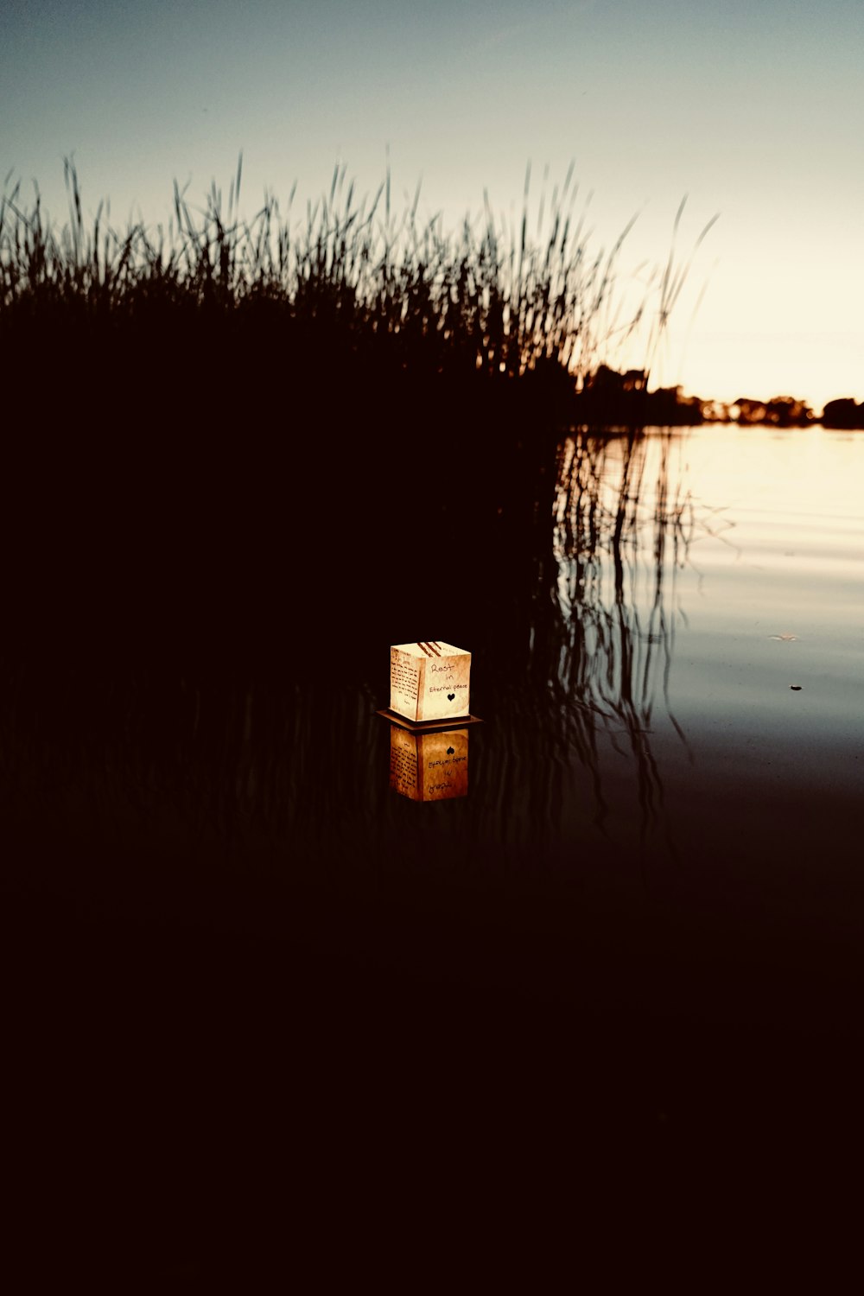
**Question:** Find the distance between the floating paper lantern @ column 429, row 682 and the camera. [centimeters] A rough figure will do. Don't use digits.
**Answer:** three hundred seventy-six centimetres

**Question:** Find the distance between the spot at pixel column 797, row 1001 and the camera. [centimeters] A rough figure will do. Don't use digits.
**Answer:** two hundred fifty-nine centimetres

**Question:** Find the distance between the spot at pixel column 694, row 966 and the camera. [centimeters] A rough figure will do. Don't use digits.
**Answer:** two hundred sixty-six centimetres

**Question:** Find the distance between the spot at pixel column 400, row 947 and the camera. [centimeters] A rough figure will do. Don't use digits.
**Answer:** two hundred sixty-nine centimetres

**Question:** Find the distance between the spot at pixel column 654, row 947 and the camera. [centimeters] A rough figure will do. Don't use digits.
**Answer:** two hundred seventy-one centimetres

